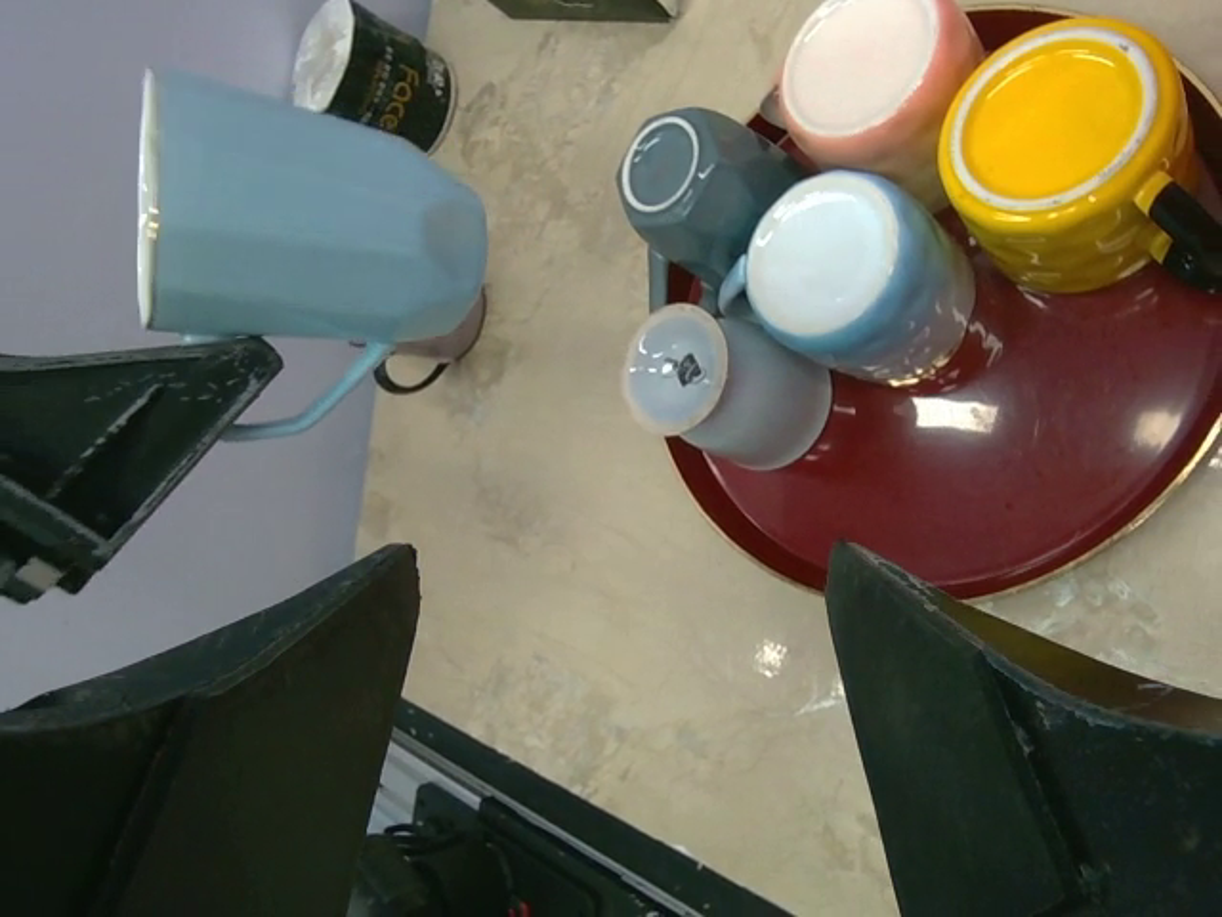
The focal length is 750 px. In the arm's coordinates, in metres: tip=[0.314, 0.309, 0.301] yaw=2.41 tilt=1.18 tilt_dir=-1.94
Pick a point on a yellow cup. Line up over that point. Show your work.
Yellow cup: pixel (1066, 161)
Going straight down, the gripper lands at: (997, 580)
Offset right in the image ≈ 0.058 m
Offset up in the image ≈ 0.153 m
Image right, in the arm's axes = (cos(yaw), sin(yaw)) = (cos(2.41), sin(2.41)) = (-0.744, 0.668)
Image up, in the arm's axes = (-sin(yaw), cos(yaw)) = (-0.668, -0.744)
Move = offset right × image right + offset up × image up = 0.058 × (-0.744, 0.668) + 0.153 × (-0.668, -0.744) = (-0.145, -0.075) m
Target = tip + move = (0.314, 0.309) + (-0.145, -0.075) = (0.169, 0.234) m
Length of the move = √((-0.145)² + (-0.075)²) = 0.163 m
Already lined up (within 0.02 m)? 0.163 ≥ 0.02, so no
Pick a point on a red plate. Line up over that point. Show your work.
Red plate: pixel (995, 472)
Going straight down, the gripper lands at: (997, 580)
Offset right in the image ≈ 0.001 m
Offset up in the image ≈ 0.053 m
Image right, in the arm's axes = (cos(yaw), sin(yaw)) = (cos(2.41), sin(2.41)) = (-0.744, 0.668)
Image up, in the arm's axes = (-sin(yaw), cos(yaw)) = (-0.668, -0.744)
Move = offset right × image right + offset up × image up = 0.001 × (-0.744, 0.668) + 0.053 × (-0.668, -0.744) = (-0.036, -0.039) m
Target = tip + move = (0.314, 0.309) + (-0.036, -0.039) = (0.278, 0.270) m
Length of the move = √((-0.036)² + (-0.039)²) = 0.053 m
Already lined up (within 0.02 m)? 0.053 ≥ 0.02, so no
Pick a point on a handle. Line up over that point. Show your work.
Handle: pixel (375, 352)
Going straight down, the gripper lands at: (997, 580)
Offset right in the image ≈ -0.153 m
Offset up in the image ≈ 0.085 m
Image right, in the arm's axes = (cos(yaw), sin(yaw)) = (cos(2.41), sin(2.41)) = (-0.744, 0.668)
Image up, in the arm's axes = (-sin(yaw), cos(yaw)) = (-0.668, -0.744)
Move = offset right × image right + offset up × image up = -0.153 × (-0.744, 0.668) + 0.085 × (-0.668, -0.744) = (0.057, -0.165) m
Target = tip + move = (0.314, 0.309) + (0.057, -0.165) = (0.371, 0.144) m
Length of the move = √(0.057² + (-0.165)²) = 0.175 m
Already lined up (within 0.02 m)? 0.175 ≥ 0.02, so no
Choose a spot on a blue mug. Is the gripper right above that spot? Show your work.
Blue mug: pixel (294, 224)
Going straight down, the gripper lands at: (997, 580)
Offset right in the image ≈ -0.122 m
Offset up in the image ≈ 0.108 m
Image right, in the arm's axes = (cos(yaw), sin(yaw)) = (cos(2.41), sin(2.41)) = (-0.744, 0.668)
Image up, in the arm's axes = (-sin(yaw), cos(yaw)) = (-0.668, -0.744)
Move = offset right × image right + offset up × image up = -0.122 × (-0.744, 0.668) + 0.108 × (-0.668, -0.744) = (0.019, -0.162) m
Target = tip + move = (0.314, 0.309) + (0.019, -0.162) = (0.333, 0.147) m
Length of the move = √(0.019² + (-0.162)²) = 0.163 m
Lined up (within 0.02 m)? 0.163 ≥ 0.02, so no
